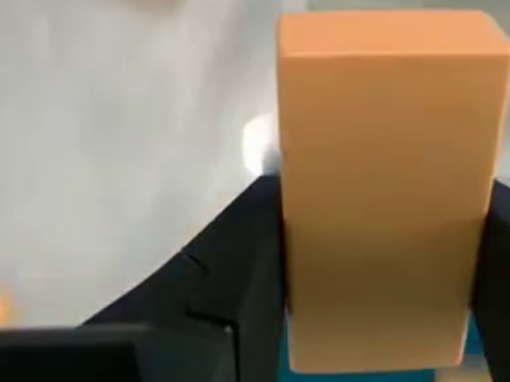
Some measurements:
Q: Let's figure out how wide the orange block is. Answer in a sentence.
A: Side to side, the width of the orange block is about 0.029 m.
